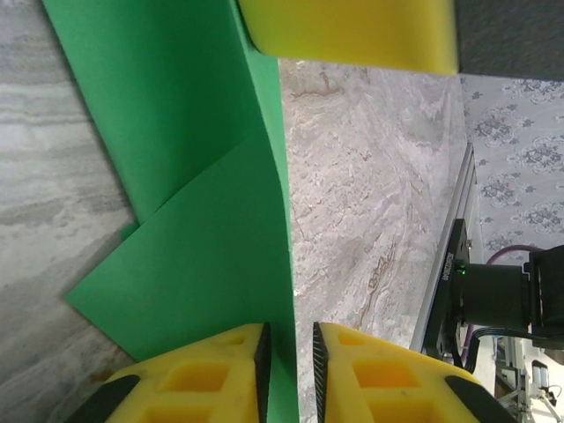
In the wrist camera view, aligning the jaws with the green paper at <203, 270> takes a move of 1 inch left and 1 inch up.
